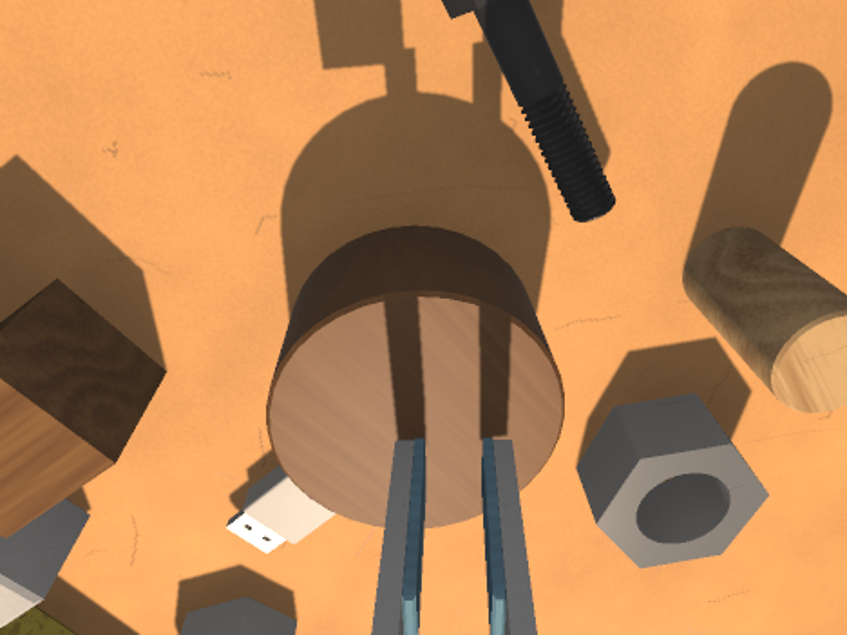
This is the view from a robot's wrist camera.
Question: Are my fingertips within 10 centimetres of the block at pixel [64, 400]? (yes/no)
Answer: Yes

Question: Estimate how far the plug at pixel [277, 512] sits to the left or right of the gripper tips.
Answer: About 4.5 centimetres left.

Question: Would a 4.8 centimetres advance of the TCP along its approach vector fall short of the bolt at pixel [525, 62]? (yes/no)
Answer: No

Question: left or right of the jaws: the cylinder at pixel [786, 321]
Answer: right

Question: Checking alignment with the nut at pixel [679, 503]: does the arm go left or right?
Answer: Should be right.

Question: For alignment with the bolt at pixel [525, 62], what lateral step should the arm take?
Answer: Should be 1.3 centimetres right.

